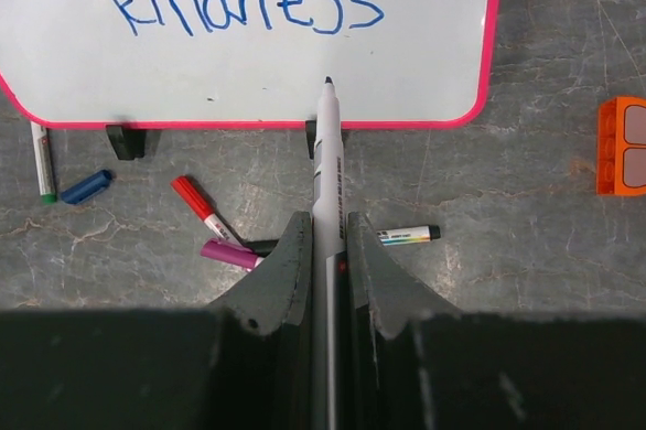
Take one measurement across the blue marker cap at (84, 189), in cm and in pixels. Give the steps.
True span ≈ 4.3 cm
Edges: (65, 201), (112, 174)
Span in the image = √((112 − 65)² + (201 − 174)²) = 54 px
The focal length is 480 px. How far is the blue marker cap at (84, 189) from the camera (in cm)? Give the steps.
Distance = focal length × true span / span in the image = 480 × 4.3 / 54 = 38.2 cm
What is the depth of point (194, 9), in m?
0.291
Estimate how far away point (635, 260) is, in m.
0.323
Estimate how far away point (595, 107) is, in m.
0.333
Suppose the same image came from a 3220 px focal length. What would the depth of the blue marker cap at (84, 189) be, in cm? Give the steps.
Distance = focal length × true span / span in the image = 3220 × 4.3 / 54 = 256.4 cm
